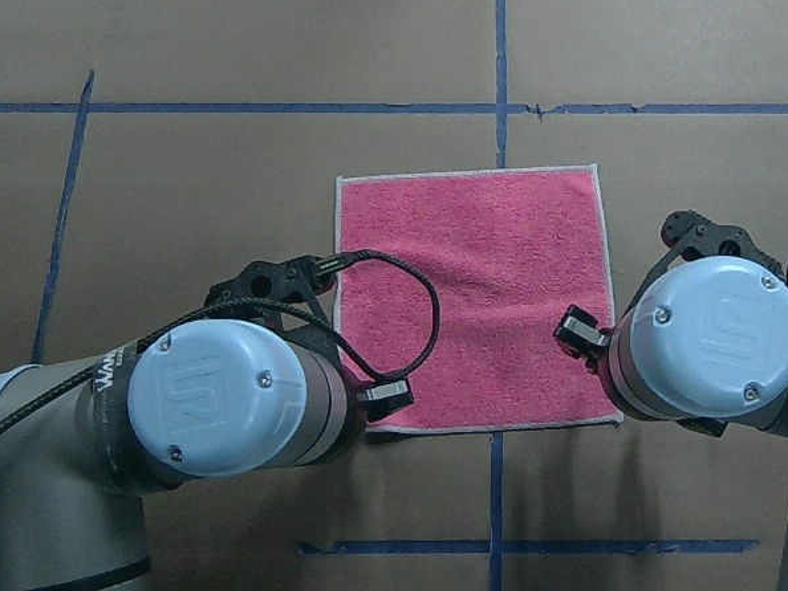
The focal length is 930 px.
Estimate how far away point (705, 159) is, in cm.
88.5
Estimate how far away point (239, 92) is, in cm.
90.2
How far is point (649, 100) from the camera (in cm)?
90.1
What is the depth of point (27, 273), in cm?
83.1
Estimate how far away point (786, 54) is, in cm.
92.6
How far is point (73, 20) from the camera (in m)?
0.930
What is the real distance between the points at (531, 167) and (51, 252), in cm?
44.5
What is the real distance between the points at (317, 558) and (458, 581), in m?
0.116
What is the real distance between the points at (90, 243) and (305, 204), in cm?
19.7
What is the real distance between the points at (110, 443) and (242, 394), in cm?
7.9
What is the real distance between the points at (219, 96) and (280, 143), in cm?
7.9
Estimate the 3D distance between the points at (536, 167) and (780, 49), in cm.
27.9
